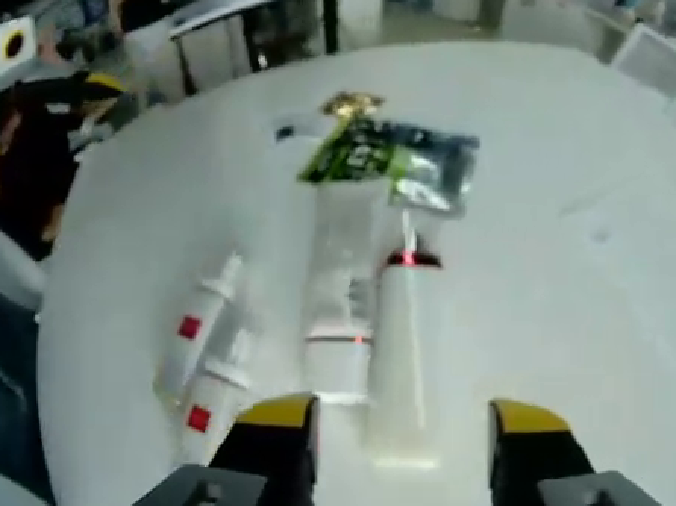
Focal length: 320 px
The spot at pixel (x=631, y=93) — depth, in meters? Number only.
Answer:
0.43
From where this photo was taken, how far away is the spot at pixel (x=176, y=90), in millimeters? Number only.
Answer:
1481
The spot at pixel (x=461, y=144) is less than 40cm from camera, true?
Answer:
Yes
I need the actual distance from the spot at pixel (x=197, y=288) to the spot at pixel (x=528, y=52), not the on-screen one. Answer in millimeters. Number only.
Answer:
742
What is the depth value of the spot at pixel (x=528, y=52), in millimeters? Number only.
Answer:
508
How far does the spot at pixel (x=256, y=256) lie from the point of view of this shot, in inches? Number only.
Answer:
10
